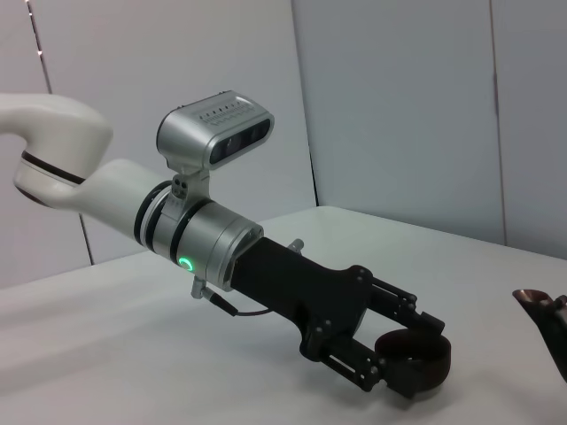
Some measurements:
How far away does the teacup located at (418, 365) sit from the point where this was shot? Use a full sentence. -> The camera is separated from the teacup located at (418, 365) by 358 mm.
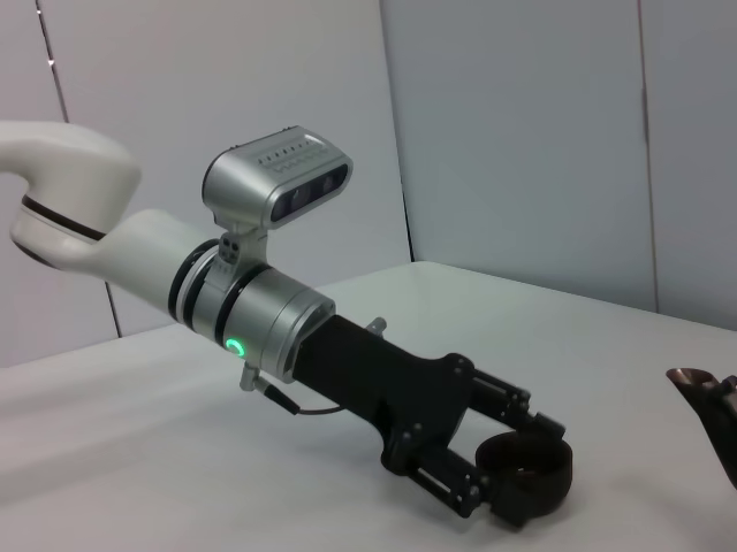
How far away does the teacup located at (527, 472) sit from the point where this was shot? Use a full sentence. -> The camera is separated from the teacup located at (527, 472) by 392 mm.
